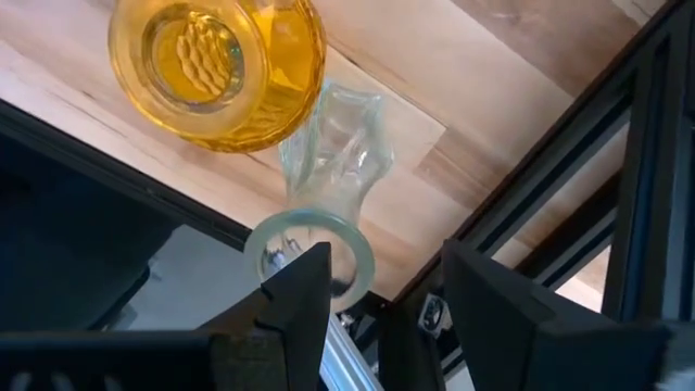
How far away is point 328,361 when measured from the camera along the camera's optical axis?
0.705 feet

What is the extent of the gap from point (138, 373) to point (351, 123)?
0.174 m

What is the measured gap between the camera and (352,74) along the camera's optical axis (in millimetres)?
192

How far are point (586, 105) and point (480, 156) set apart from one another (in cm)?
5.9

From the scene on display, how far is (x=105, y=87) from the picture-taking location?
20.0 cm

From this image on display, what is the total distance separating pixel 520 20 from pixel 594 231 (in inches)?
5.07

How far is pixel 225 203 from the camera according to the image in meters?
0.233

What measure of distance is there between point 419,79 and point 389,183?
64 millimetres

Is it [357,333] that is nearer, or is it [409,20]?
[409,20]

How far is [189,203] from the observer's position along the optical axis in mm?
233

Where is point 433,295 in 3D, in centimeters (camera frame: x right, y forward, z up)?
(5.3, 23.6, -6.7)

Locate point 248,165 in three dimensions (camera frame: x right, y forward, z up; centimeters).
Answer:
(-6.6, 21.9, 1.9)

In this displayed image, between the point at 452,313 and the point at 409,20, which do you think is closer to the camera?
the point at 452,313

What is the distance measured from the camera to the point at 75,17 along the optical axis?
0.603 ft

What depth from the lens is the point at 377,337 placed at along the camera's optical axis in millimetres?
255

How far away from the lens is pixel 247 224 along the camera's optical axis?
0.788 ft

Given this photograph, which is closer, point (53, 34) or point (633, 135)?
point (633, 135)

